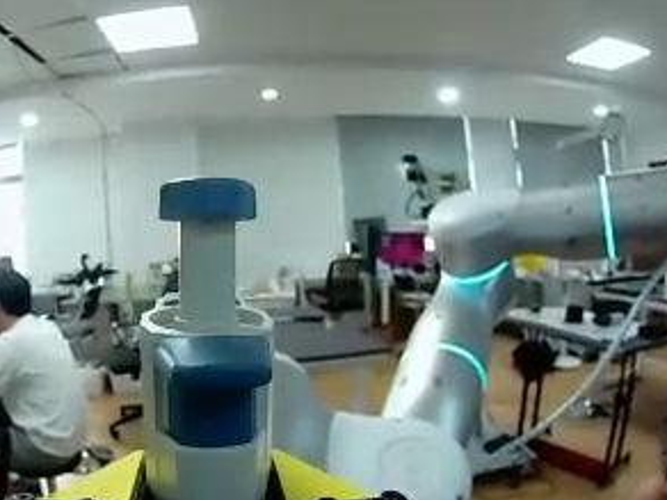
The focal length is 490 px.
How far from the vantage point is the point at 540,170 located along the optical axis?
599.1 centimetres

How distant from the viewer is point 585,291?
12.556 ft

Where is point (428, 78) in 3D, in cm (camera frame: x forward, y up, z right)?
(417.7, 152.7, 92.1)

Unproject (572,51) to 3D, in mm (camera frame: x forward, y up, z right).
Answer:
(3572, 1661, 2152)

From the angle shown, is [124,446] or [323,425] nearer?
[323,425]

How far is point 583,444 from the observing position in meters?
2.46

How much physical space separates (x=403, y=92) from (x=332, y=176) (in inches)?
52.35

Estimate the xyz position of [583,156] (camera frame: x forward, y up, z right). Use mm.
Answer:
(6115, 1300, 3599)

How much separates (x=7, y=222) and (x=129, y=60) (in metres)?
2.82

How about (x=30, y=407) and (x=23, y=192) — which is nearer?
(x=30, y=407)

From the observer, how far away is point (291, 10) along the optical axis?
9.428ft

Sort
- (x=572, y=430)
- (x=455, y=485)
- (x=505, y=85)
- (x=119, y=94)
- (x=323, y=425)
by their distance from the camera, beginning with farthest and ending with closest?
1. (x=505, y=85)
2. (x=119, y=94)
3. (x=572, y=430)
4. (x=323, y=425)
5. (x=455, y=485)

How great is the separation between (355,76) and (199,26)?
1550mm

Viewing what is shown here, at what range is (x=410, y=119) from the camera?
569.0 centimetres

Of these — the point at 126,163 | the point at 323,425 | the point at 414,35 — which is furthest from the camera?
the point at 126,163

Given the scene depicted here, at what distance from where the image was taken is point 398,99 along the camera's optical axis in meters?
4.87

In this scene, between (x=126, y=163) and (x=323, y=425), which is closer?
(x=323, y=425)

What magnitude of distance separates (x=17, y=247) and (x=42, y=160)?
106.3 centimetres

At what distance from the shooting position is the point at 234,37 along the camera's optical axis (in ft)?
10.49

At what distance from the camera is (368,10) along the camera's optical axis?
115.69 inches

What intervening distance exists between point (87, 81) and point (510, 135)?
5061mm

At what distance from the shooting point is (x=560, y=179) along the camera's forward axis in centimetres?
603.8

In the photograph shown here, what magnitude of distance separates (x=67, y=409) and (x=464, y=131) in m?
5.51
